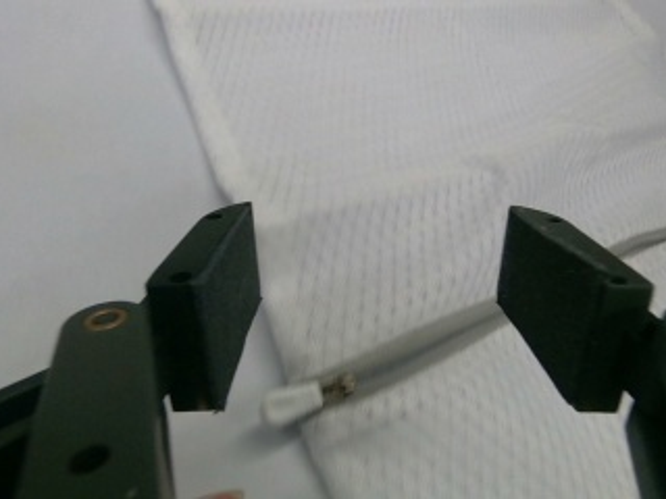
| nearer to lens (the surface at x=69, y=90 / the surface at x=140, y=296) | surface at x=140, y=296 |
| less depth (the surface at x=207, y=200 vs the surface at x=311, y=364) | surface at x=311, y=364 |
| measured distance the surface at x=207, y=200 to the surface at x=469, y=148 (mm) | 146 |
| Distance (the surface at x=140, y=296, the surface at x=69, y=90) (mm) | 109 |
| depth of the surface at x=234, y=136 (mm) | 215 |
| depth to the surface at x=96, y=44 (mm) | 225 |
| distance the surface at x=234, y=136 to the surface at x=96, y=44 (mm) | 85 |
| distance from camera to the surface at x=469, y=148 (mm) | 250 |
